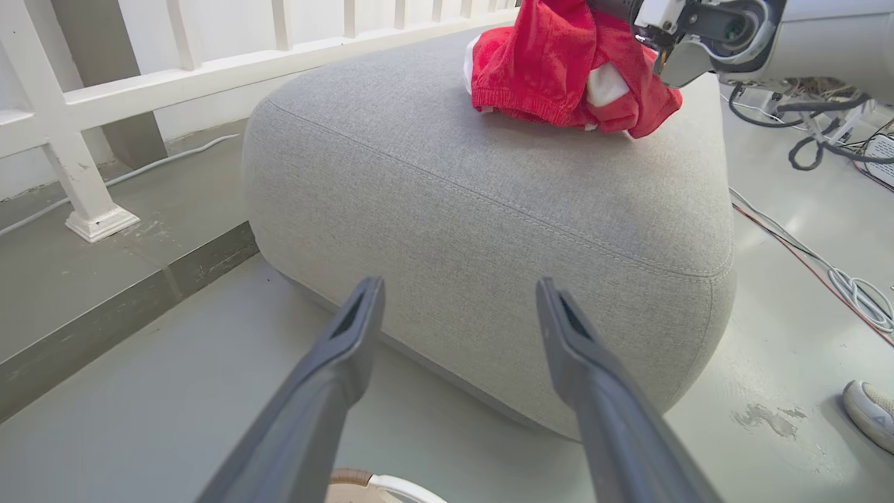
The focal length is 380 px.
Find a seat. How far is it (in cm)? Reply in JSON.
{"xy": [494, 235], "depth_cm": 32.0}
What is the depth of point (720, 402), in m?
0.60
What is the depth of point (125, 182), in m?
0.63
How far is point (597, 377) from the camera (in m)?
0.07
